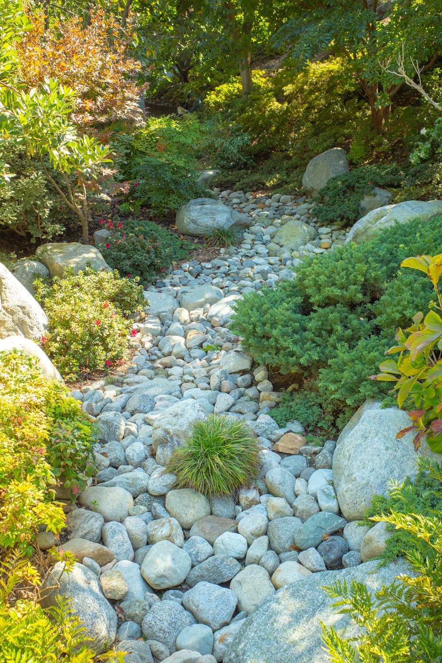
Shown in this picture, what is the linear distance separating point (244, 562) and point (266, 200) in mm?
7966

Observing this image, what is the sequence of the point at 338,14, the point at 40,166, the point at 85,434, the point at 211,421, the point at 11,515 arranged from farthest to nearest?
the point at 338,14
the point at 40,166
the point at 211,421
the point at 85,434
the point at 11,515

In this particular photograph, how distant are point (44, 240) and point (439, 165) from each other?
19.6 ft

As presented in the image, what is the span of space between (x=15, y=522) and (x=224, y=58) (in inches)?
446

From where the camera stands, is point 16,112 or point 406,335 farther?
point 406,335

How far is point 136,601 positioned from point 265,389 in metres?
2.02

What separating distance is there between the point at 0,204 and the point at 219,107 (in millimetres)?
7982

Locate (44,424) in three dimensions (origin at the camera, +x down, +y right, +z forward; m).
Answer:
(0.50, -0.95, 2.68)

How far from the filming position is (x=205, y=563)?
281 centimetres

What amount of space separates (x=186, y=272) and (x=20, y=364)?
4303 millimetres

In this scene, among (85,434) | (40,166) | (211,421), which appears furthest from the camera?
(40,166)

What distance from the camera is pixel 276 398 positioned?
4023 millimetres

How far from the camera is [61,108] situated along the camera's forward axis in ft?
8.72

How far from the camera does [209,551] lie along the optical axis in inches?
114

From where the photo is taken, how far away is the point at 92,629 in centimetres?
225

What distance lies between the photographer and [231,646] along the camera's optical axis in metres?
2.28

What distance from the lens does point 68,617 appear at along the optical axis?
222 centimetres

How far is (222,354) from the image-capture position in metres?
4.97

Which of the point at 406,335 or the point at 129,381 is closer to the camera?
the point at 406,335

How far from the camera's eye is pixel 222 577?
9.09 ft

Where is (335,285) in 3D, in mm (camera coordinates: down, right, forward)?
(-384, 954, 4129)

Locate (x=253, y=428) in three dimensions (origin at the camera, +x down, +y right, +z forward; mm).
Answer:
(730, 249, 3754)

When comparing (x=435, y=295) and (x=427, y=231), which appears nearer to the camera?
(x=435, y=295)
